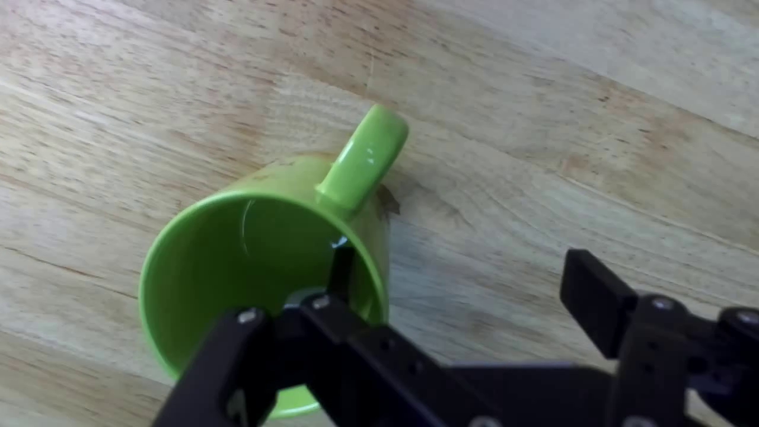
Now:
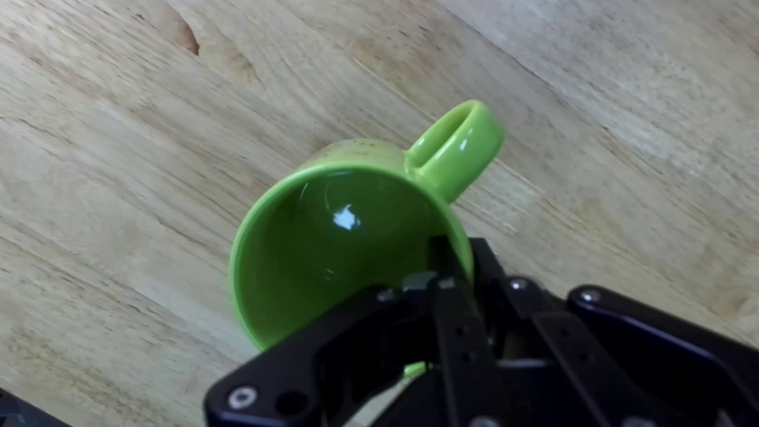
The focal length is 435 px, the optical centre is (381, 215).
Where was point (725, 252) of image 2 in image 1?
out of view
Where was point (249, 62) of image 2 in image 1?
[454, 208]
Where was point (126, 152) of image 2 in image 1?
hidden
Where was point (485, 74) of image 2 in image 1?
[720, 161]
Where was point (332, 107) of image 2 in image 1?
[550, 233]
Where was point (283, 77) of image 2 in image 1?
[493, 215]
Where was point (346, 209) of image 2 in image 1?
hidden
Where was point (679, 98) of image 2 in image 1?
out of view
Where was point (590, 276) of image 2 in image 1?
out of view
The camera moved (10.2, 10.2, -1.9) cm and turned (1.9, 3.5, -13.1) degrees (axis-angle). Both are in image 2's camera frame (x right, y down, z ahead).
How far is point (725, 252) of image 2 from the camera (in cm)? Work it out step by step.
In image 1: out of view, so can't triangulate
Depth by eye ≈ 27.7 cm
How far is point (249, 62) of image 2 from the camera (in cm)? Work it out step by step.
In image 1: (454, 208)
Lens distortion: small
Without the rotation = (454, 208) rotated by (-1.9, -3.5, 13.1) degrees = (425, 236)
Parallax in x = 425 - 249 = 176 px
Pixels from centre = 425 - 381 = 44 px
Depth = (focal length × move right - pixels from centre × move ahead) / parallax = (435 × 10.2 - 44 × (-1.9)) / 176 = (4437 - (-83.6)) / 176 = 4520.6 / 176 = 25.7 cm
